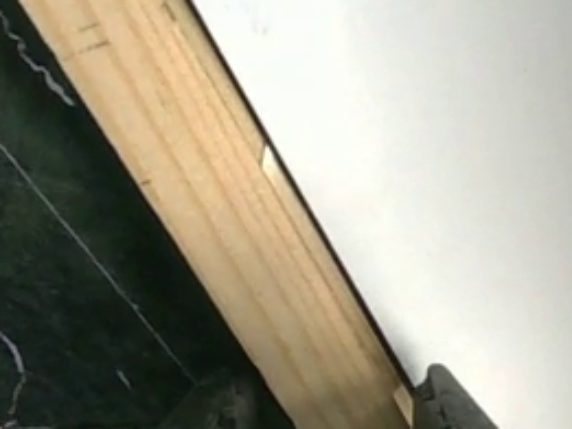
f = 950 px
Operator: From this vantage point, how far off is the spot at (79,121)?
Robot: ~135 mm.
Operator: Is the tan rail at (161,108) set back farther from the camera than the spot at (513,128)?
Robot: No.
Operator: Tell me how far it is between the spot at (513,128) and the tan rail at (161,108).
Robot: ~64 mm.
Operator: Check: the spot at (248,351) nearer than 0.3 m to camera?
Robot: Yes.
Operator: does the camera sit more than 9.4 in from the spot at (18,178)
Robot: No.
